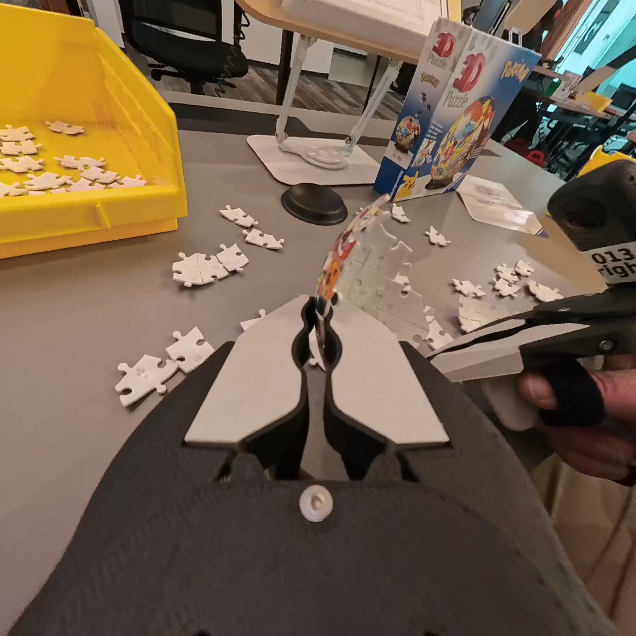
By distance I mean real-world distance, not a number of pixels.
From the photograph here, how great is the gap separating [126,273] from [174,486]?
0.748ft

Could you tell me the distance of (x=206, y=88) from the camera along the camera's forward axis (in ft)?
5.708

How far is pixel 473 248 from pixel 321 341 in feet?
1.171

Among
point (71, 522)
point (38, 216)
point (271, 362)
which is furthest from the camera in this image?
point (38, 216)

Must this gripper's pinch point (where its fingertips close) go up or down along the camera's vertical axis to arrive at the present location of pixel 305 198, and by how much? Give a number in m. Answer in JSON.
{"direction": "up", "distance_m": 0.144}

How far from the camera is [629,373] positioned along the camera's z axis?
0.149 metres

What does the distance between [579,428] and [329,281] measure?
0.191m

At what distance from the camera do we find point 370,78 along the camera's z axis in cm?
428.6

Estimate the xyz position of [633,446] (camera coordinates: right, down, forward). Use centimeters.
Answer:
(18.7, 7.6, 15.8)

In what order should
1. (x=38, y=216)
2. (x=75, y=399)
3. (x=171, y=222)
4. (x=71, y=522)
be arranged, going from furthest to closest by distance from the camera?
(x=171, y=222) > (x=38, y=216) > (x=75, y=399) > (x=71, y=522)

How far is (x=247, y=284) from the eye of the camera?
24.9cm

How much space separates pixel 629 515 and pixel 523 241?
1.202 feet

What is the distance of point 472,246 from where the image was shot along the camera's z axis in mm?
389

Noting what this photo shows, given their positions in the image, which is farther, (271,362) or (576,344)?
(576,344)

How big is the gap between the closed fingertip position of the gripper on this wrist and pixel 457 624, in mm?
120

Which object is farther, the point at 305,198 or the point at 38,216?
the point at 305,198

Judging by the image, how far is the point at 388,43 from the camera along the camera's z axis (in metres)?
0.329

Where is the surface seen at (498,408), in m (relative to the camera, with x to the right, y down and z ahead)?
(0.114, 0.057, 0.168)

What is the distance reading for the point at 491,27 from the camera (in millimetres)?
2529

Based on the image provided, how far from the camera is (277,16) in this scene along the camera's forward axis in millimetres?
273

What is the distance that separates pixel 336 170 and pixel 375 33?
0.527 feet

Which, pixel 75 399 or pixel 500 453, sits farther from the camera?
pixel 75 399

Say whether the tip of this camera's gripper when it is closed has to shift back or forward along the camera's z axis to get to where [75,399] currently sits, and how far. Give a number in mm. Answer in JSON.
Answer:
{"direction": "forward", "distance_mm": 18}

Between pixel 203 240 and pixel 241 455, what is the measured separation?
25.9cm

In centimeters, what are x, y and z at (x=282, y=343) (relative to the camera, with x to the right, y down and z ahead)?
(-1.2, 0.9, 9.3)

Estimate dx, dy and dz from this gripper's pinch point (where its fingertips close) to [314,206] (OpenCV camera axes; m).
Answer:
(-0.004, -0.131, 0.195)

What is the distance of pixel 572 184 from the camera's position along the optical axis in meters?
0.169
